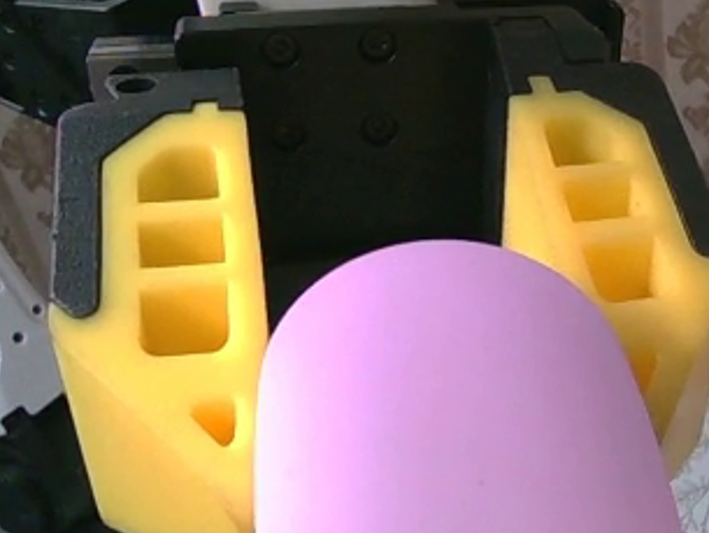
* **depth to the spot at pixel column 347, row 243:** 172 mm
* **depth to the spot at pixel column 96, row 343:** 111 mm
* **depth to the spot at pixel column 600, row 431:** 86 mm
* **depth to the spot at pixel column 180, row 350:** 118 mm
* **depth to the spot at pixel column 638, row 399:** 90 mm
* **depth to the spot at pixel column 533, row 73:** 141 mm
